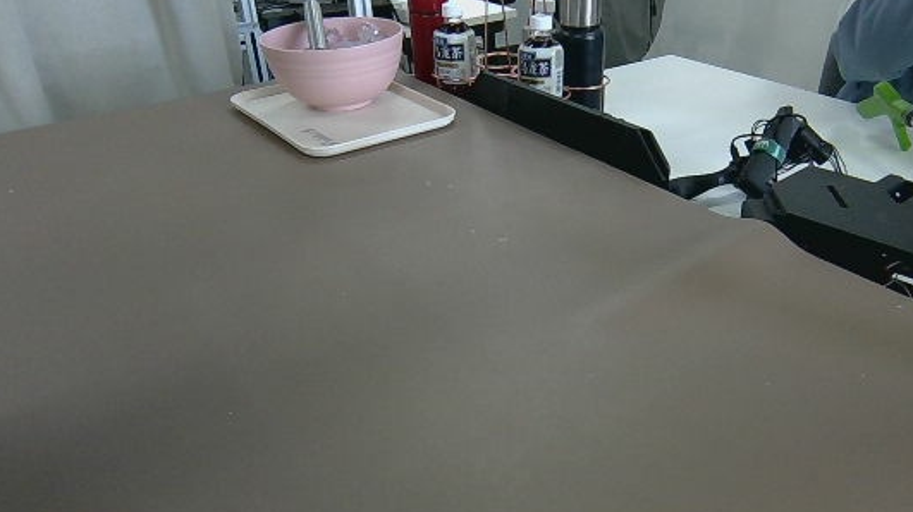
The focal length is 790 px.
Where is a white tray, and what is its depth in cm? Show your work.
Location: (403, 110)
Opposite edges: (257, 120), (453, 118)
Size in pixels = √((453 - 257)² + (120 - 118)²) = 196 px
Physical size ≈ 26.5 cm
Distance from the camera = focal length · physical size / size in pixels = 790 · 26.5 / 196 = 106.8 cm
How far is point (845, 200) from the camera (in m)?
0.765
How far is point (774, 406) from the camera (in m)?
0.538
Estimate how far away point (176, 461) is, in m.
0.513
